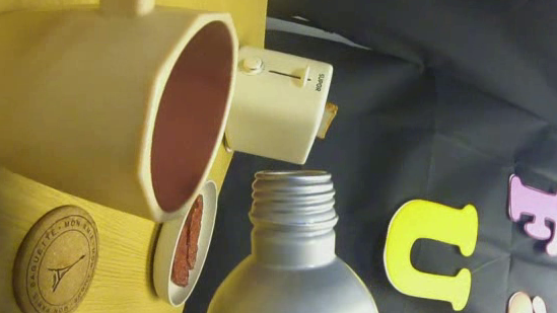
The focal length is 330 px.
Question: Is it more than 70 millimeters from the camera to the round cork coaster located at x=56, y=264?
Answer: yes

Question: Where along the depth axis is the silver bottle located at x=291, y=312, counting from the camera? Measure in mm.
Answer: 85 millimeters

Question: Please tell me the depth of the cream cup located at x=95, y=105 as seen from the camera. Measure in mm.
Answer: 75 millimeters

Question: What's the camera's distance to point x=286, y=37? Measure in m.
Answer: 1.017 meters

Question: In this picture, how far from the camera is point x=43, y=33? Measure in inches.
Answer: 3.4 inches

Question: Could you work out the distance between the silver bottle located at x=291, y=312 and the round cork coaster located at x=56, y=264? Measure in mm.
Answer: 167 millimeters

